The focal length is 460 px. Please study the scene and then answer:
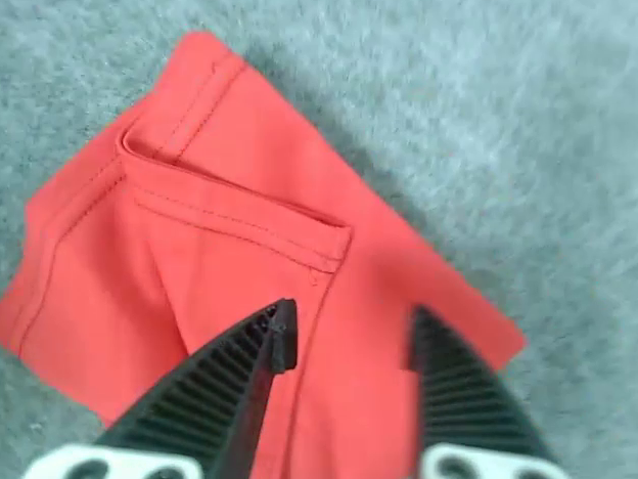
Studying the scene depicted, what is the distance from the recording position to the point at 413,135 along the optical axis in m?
0.197

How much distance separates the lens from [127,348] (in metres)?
0.183

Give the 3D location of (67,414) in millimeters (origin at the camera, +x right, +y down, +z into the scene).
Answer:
(-104, 73, 194)

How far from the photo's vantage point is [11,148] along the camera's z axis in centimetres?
18.5

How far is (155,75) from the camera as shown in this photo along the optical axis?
0.189 metres

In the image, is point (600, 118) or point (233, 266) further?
point (600, 118)

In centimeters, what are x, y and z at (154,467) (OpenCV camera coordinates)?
(-2.6, 3.6, 7.3)

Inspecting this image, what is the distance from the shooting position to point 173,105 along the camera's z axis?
0.178 meters

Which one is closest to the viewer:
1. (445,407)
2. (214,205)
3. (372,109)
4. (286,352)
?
(445,407)

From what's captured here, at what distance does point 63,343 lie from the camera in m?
0.185

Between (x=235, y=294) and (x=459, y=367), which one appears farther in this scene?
(x=235, y=294)

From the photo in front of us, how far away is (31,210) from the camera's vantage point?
0.182 m

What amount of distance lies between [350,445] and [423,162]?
0.409 feet

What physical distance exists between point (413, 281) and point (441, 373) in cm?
8.9

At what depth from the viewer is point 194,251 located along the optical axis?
0.176 metres

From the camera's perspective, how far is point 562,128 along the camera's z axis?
0.662ft

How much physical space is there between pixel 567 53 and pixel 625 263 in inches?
3.83

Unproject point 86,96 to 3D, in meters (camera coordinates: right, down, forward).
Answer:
(-0.093, -0.057, 0.187)

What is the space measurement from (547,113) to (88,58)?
0.193m

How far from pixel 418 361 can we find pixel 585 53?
173 mm

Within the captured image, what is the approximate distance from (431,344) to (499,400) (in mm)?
23

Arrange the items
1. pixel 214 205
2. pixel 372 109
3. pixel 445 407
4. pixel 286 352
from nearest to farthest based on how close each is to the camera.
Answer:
pixel 445 407
pixel 286 352
pixel 214 205
pixel 372 109

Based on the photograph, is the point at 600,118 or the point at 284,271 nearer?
the point at 284,271
